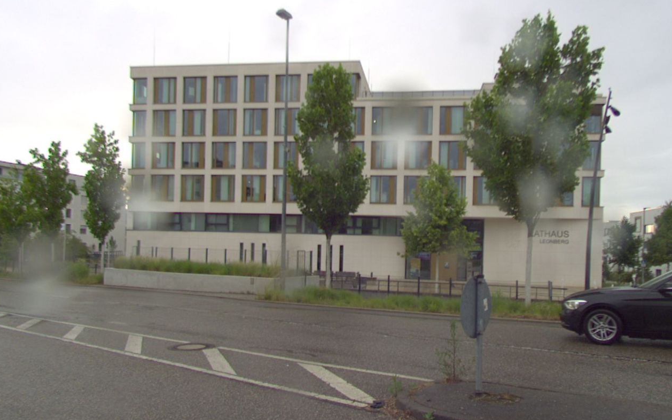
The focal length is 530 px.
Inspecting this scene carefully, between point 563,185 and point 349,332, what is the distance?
732 cm

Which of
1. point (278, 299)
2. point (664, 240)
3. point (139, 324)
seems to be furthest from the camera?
point (664, 240)

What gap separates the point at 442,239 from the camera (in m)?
27.8

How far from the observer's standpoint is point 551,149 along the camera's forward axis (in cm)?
1405

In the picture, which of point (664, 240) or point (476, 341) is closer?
point (476, 341)

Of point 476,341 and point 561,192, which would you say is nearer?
point 476,341

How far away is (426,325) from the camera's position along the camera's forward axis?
1158cm

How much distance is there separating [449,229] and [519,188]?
1395 centimetres

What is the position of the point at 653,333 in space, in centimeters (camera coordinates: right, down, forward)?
(519, 195, 849)

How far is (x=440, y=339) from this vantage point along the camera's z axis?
9679mm

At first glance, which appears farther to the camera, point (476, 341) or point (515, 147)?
point (515, 147)

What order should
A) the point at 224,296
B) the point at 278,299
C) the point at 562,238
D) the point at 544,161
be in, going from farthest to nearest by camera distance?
the point at 562,238 → the point at 224,296 → the point at 278,299 → the point at 544,161

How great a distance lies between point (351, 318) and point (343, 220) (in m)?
5.78

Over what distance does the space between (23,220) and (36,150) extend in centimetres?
379

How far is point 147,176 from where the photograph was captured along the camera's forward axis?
5575 centimetres

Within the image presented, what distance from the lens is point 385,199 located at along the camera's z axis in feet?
171

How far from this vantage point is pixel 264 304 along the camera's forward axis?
55.7ft

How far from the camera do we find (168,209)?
5506 centimetres

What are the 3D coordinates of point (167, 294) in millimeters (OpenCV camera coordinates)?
(-6828, 3318, 21549)

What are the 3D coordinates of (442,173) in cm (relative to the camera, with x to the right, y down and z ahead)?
(582, -188, 2920)

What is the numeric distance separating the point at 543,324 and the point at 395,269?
41.5m

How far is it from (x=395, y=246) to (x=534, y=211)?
38.5 metres

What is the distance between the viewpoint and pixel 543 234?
49763 millimetres
